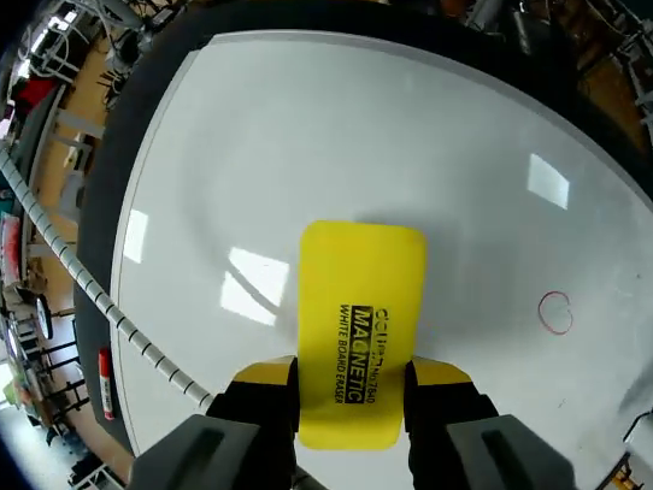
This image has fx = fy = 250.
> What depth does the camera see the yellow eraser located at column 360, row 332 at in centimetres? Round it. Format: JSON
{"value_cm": 9}
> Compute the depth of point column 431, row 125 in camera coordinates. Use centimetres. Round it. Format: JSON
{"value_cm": 15}
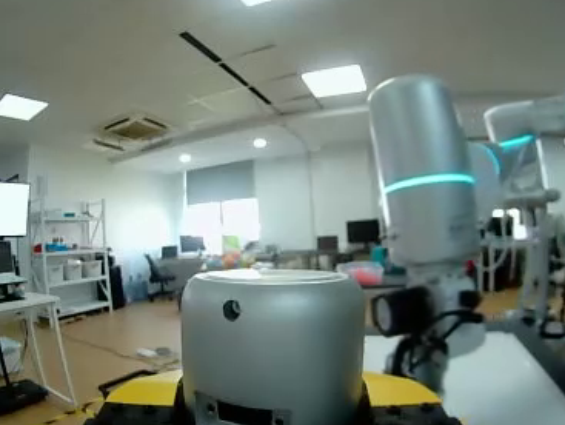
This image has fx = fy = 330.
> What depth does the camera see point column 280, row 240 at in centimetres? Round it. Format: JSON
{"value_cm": 567}
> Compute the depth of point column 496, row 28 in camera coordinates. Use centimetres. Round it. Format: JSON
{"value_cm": 202}
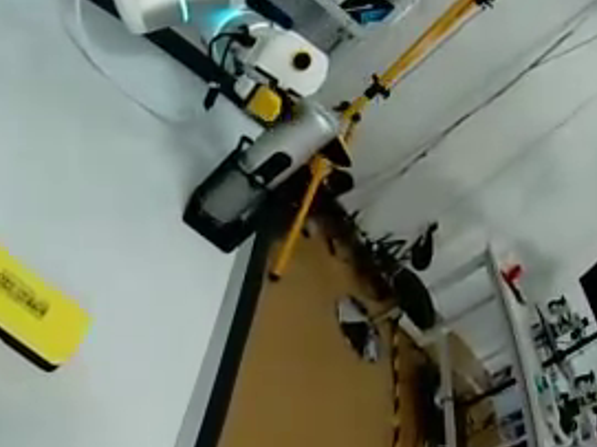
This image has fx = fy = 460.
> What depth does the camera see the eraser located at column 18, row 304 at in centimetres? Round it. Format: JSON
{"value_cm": 27}
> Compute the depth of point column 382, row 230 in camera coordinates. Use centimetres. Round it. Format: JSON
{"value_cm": 312}
